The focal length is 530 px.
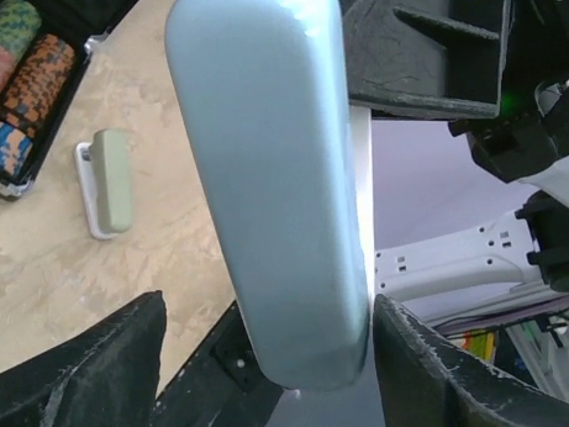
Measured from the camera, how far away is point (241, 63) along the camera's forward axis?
9.0 centimetres

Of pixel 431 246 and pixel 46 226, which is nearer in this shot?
pixel 46 226

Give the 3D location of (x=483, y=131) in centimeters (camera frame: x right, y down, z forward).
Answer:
(12.0, -4.9, 31.6)

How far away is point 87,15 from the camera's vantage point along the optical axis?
57.4 centimetres

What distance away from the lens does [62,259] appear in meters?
0.507

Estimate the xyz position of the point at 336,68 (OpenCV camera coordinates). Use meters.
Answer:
(0.009, -0.025, 0.093)

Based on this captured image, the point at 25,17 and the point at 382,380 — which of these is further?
the point at 25,17

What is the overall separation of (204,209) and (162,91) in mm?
164

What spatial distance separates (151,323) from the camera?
0.126 metres

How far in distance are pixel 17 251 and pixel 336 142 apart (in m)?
0.454

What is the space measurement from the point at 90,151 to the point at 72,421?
504mm

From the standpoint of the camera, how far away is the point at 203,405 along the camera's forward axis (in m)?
0.563

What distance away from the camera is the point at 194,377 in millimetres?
571

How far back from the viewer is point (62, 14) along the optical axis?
0.558 metres

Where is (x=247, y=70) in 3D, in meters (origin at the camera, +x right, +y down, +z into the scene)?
(-0.006, -0.024, 0.090)

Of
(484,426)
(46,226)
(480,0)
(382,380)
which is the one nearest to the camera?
(484,426)

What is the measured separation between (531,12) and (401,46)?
0.161 meters

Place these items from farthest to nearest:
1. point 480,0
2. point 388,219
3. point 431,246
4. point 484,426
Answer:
1. point 388,219
2. point 431,246
3. point 480,0
4. point 484,426

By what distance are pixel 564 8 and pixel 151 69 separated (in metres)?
0.553

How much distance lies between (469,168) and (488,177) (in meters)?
0.030

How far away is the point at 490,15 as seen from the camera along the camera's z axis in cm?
14.8

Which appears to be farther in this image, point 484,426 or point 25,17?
point 25,17

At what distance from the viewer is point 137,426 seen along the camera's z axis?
0.116 metres
